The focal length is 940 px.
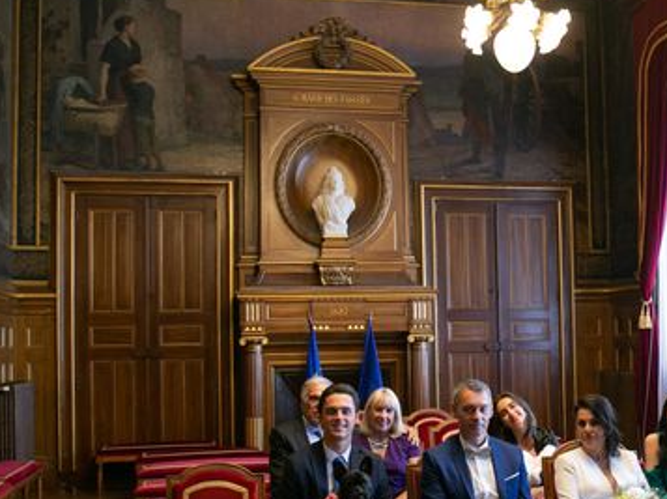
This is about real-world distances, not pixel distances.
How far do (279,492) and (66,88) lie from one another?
24.9ft

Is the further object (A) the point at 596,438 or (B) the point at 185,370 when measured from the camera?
(B) the point at 185,370

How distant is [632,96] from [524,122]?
1306 millimetres

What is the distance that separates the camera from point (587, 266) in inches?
442

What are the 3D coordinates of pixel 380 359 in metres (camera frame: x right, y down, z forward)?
(0.53, 1.24, 10.54)

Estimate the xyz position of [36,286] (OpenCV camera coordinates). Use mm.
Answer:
(-3160, 411, 10425)

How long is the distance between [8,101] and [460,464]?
774cm

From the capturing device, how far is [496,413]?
17.8ft

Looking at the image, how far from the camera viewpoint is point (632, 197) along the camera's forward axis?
10.7 m

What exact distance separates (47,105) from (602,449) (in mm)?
8029

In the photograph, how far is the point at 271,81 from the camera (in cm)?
1079

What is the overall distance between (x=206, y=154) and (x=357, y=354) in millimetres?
2802

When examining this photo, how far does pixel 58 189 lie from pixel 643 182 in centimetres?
634

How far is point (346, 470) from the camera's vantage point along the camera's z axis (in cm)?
416

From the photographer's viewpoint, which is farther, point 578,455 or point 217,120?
point 217,120

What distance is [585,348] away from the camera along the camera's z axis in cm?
1115

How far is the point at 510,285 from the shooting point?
11114 millimetres

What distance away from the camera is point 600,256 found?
11.3 m

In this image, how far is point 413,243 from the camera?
11011 mm

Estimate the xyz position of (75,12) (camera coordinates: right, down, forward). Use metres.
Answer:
(-2.80, -2.59, 10.80)

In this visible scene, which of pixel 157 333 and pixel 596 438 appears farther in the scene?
pixel 157 333
